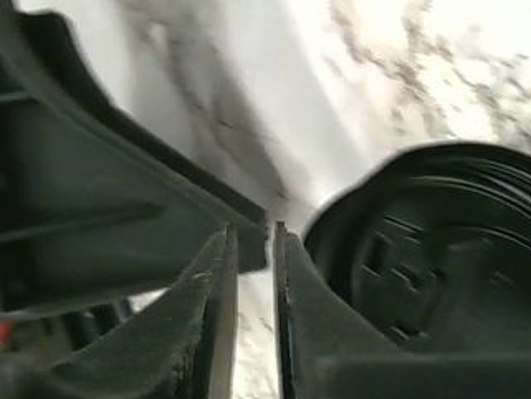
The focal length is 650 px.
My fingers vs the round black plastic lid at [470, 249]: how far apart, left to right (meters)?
0.058 meters right
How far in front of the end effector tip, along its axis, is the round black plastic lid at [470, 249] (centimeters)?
1.6 centimeters
